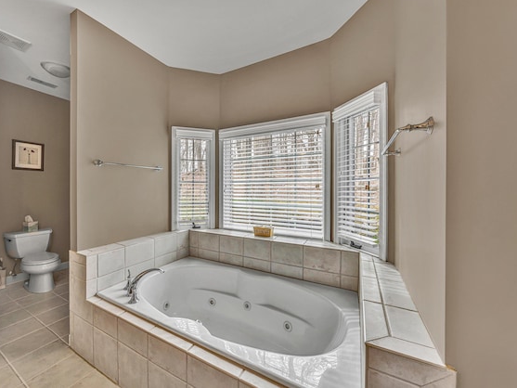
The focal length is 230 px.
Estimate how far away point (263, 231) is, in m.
2.281
